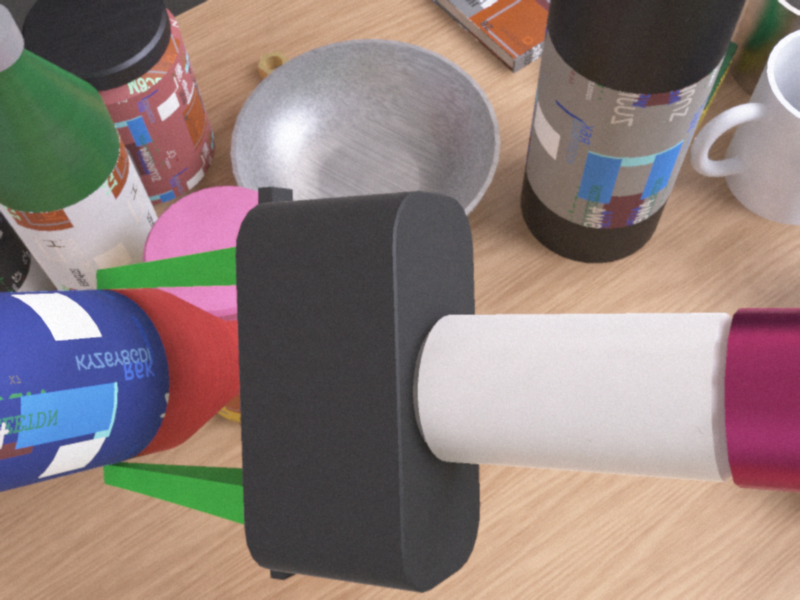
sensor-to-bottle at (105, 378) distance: 11.1 inches.
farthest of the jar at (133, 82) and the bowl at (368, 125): The bowl.
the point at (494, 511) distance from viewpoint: 19.6 inches.
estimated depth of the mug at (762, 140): 21.3 inches.
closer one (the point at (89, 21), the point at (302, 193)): The point at (89, 21).
